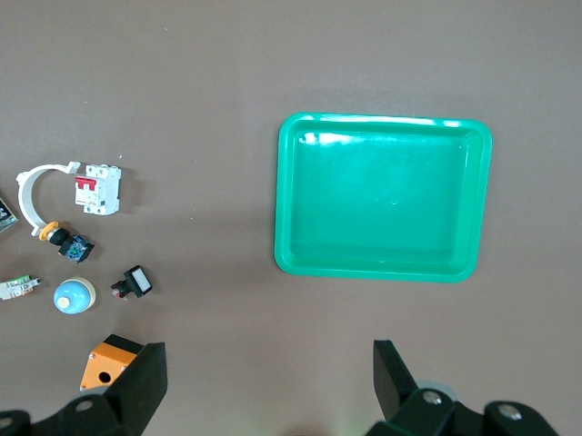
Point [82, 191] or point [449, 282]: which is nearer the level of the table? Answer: point [449, 282]
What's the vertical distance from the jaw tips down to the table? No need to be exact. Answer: 44 centimeters
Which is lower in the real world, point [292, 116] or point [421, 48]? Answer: point [421, 48]
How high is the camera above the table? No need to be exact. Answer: 59 centimeters
